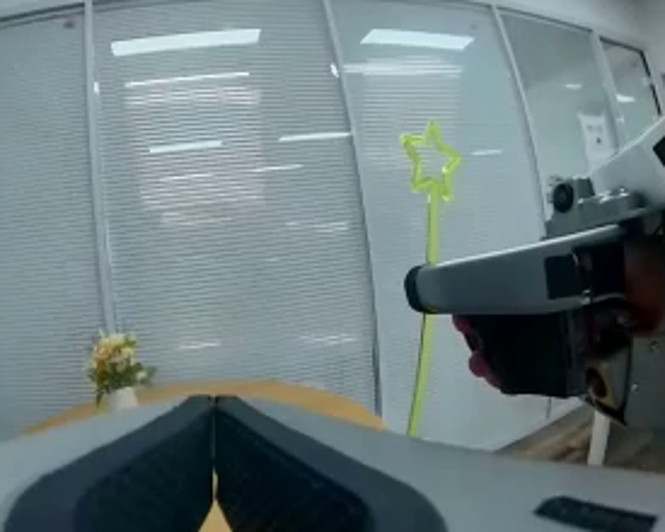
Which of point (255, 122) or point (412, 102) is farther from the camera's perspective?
point (412, 102)

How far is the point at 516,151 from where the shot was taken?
6.296ft

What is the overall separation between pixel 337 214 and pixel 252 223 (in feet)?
1.182

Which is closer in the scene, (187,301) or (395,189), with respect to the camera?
(187,301)

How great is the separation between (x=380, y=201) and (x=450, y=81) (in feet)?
2.525

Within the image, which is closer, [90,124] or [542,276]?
[542,276]

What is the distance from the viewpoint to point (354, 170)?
156.3 cm

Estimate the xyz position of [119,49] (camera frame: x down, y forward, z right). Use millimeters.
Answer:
(-909, 1166, -834)

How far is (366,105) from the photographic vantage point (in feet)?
5.172

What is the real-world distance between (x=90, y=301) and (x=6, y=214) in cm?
50.9

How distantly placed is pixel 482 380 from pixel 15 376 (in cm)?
212.3

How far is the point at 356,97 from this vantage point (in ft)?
5.112

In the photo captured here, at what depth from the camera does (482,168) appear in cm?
182.6

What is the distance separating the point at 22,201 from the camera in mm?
1059

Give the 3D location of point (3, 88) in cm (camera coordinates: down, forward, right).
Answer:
(-73.8, 98.1, -131.8)

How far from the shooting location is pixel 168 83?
1.253 m

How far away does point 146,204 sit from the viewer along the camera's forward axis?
1.250 meters

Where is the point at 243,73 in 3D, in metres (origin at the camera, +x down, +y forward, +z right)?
(-0.807, 1.368, -0.338)

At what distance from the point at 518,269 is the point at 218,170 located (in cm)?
133.8

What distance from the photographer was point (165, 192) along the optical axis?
1275 mm

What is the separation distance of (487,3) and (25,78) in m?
2.470
